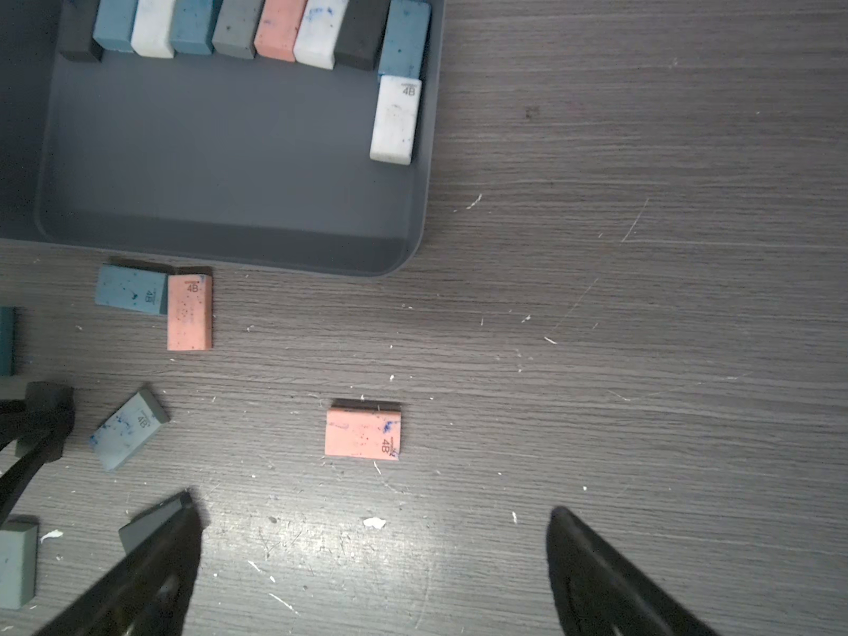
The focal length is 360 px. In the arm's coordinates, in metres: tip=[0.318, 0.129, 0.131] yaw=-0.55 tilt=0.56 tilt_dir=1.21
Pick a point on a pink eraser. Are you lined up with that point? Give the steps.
Pink eraser: at (361, 433)
Spot straight below the gripper: (409, 428)
Gap right in the image: about -0.027 m
Gap up in the image: about -0.001 m
Image right, in the arm's axes = (cos(yaw), sin(yaw)) = (cos(-0.55), sin(-0.55)) = (0.853, -0.523)
Image up, in the arm's axes = (-sin(yaw), cos(yaw)) = (0.523, 0.853)
Move = gap right * image right + gap up * image up = -0.027 * (0.853, -0.523) + (-0.001) * (0.523, 0.853) = (-0.024, 0.013) m
Target = tip + move = (0.318, 0.129) + (-0.024, 0.013) = (0.294, 0.142) m
Distance to move = sqrt((-0.024)^2 + 0.013^2) = 0.027 m
Lined up (within 0.02 m)? 0.027 >= 0.02, so no
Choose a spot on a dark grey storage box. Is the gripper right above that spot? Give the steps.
Dark grey storage box: at (218, 165)
Spot straight below the gripper: (409, 428)
Gap right in the image: about -0.123 m
Gap up in the image: about 0.155 m
Image right, in the arm's axes = (cos(yaw), sin(yaw)) = (cos(-0.55), sin(-0.55)) = (0.853, -0.523)
Image up, in the arm's axes = (-sin(yaw), cos(yaw)) = (0.523, 0.853)
Move = gap right * image right + gap up * image up = -0.123 * (0.853, -0.523) + 0.155 * (0.523, 0.853) = (-0.024, 0.197) m
Target = tip + move = (0.318, 0.129) + (-0.024, 0.197) = (0.294, 0.326) m
Distance to move = sqrt((-0.024)^2 + 0.197^2) = 0.198 m
Lined up (within 0.02 m)? 0.198 >= 0.02, so no
